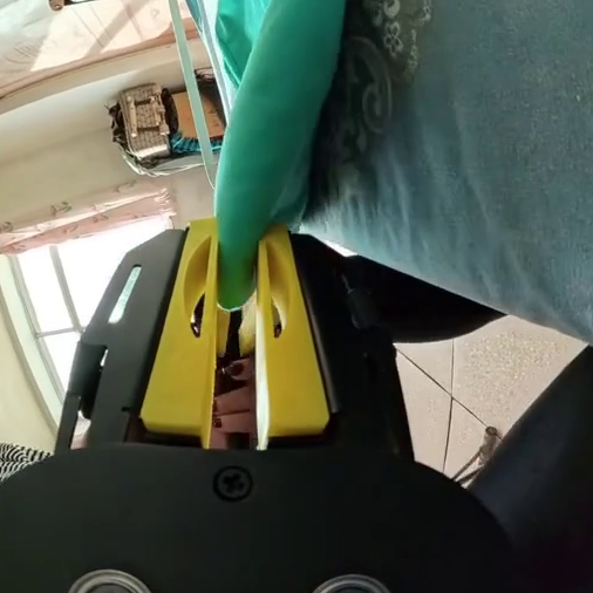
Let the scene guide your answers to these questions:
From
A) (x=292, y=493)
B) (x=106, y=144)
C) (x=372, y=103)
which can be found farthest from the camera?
(x=106, y=144)

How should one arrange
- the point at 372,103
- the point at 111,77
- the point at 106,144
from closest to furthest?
the point at 372,103, the point at 111,77, the point at 106,144

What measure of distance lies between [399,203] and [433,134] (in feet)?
0.165

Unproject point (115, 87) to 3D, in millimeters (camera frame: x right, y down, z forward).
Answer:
(-1188, -1389, 1669)

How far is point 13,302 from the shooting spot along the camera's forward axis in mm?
2786

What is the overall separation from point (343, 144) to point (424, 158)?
91mm

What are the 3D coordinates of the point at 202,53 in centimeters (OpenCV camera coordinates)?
(-54.6, -152.6, 163.5)

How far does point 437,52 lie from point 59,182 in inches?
132.54

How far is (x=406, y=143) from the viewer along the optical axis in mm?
155

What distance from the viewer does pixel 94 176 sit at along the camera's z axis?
2483mm

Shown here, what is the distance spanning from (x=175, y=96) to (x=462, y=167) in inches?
97.45

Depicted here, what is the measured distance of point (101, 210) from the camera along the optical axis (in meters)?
2.590

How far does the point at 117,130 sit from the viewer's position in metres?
1.897

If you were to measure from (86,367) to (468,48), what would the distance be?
0.524ft

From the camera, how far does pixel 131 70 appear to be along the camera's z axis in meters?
1.526

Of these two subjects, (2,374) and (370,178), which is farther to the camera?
(2,374)

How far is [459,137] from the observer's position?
0.119 meters

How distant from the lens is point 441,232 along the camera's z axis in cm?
15.3

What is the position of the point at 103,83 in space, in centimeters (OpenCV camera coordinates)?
(-120.8, -134.5, 155.2)

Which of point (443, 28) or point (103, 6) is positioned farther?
point (103, 6)

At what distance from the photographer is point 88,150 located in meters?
2.384

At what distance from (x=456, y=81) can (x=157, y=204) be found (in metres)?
2.983

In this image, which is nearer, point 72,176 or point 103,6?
point 103,6
